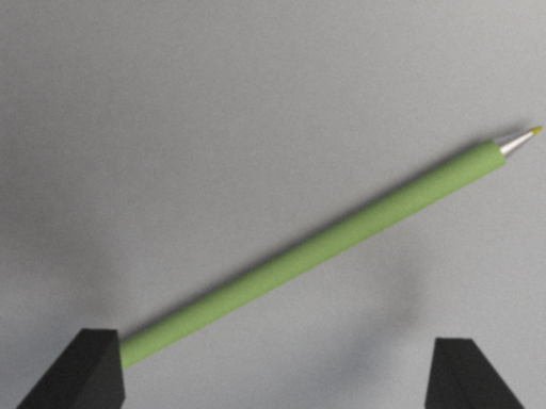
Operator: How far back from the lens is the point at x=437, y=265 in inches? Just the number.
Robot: 5
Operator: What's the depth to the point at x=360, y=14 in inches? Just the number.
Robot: 4
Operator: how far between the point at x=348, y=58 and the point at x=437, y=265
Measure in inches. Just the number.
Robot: 2
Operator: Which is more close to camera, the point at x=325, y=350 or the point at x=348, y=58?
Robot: point at x=348, y=58
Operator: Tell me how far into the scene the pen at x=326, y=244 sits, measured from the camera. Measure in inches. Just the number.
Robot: 4
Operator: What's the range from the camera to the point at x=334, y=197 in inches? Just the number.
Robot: 4
